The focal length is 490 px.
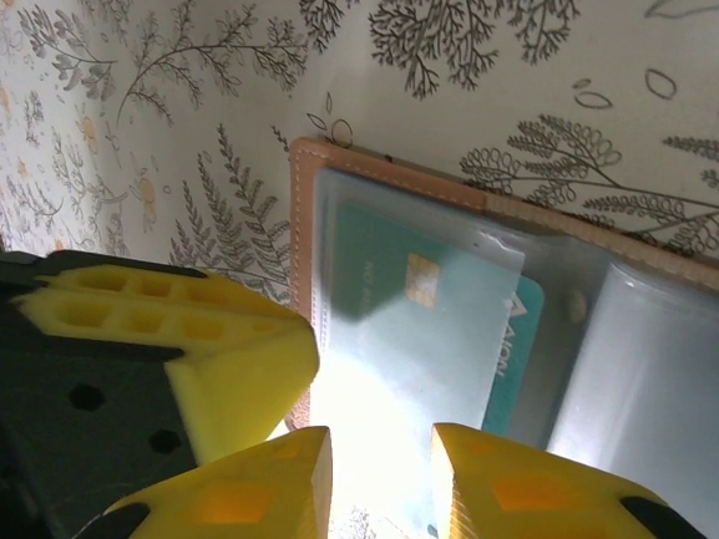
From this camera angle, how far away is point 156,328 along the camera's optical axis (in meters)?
0.109

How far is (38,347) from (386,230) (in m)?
0.074

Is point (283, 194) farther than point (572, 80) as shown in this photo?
Yes

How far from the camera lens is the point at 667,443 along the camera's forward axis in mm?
82

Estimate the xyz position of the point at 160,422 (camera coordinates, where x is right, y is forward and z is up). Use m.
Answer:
(-0.040, 0.099, -0.031)

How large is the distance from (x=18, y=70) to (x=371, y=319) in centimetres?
29.0

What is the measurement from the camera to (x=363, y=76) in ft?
0.372

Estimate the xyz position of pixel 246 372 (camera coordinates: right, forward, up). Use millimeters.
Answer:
(-25, 107, -22)

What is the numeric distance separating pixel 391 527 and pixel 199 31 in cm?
17.1

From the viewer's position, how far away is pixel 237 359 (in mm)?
105

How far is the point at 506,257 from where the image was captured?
0.095 m

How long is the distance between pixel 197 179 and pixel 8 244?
1.252 ft

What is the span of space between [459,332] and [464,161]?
0.123 ft

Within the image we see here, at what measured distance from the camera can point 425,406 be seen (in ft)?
0.411

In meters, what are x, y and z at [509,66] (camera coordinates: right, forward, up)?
(0.028, 0.089, 0.038)

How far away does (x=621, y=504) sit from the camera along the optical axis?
2.38 inches

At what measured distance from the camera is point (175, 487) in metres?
0.069

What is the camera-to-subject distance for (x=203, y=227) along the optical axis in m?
0.188

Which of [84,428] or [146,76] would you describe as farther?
[146,76]

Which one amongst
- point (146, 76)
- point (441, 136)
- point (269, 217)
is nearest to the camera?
point (441, 136)

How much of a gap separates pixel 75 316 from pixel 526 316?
0.312ft

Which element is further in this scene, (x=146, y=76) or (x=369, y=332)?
(x=146, y=76)

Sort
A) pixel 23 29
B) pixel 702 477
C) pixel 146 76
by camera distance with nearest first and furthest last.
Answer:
pixel 702 477 → pixel 146 76 → pixel 23 29
